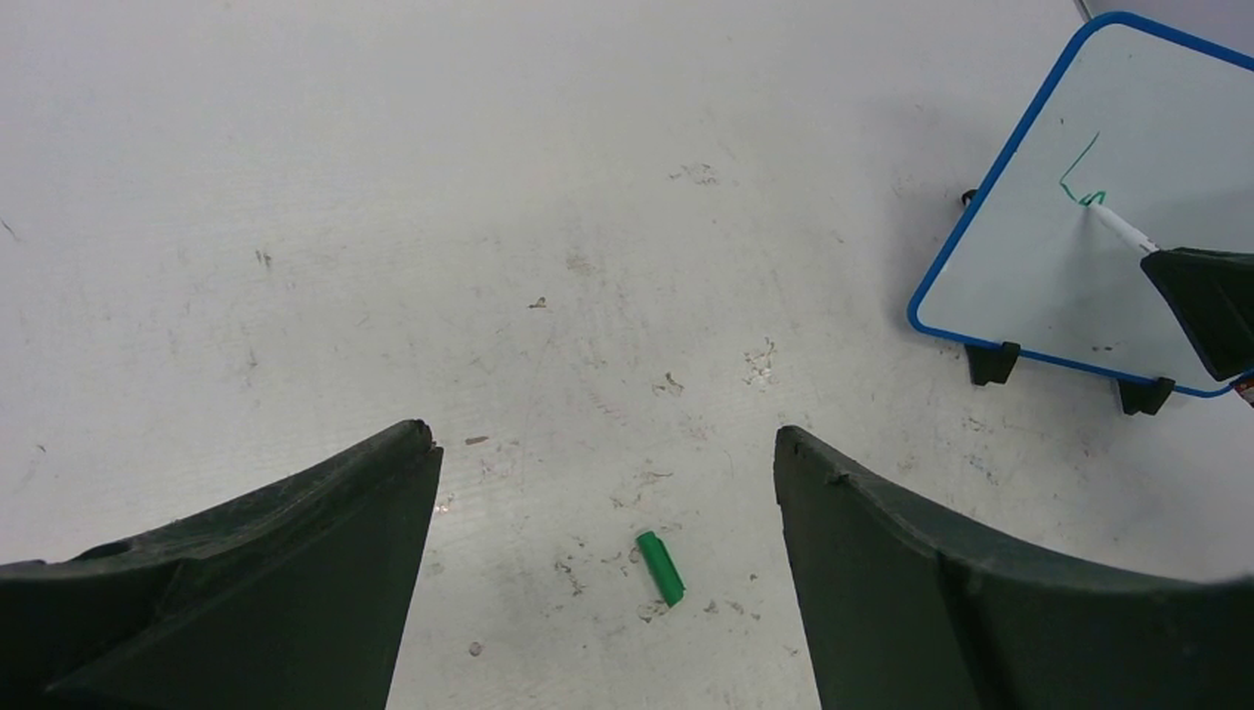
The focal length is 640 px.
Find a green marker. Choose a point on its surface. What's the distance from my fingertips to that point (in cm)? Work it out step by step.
Where the fingertips would meet: at (601, 435), depth ≈ 14.9 cm
Green marker: at (651, 546), depth ≈ 36.5 cm
Ahead = object depth - fingertip depth = 36.5 - 14.9 = 21.6 cm
Right of the fingertips ≈ 2.1 cm
Down from the fingertips ≈ 8.8 cm
Total distance = √(ahead² + right² + down²) = √(21.6² + 2.1² + 8.8²) = 23.4 cm
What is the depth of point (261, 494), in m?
0.097
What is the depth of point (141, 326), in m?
0.328
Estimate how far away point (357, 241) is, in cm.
37.4
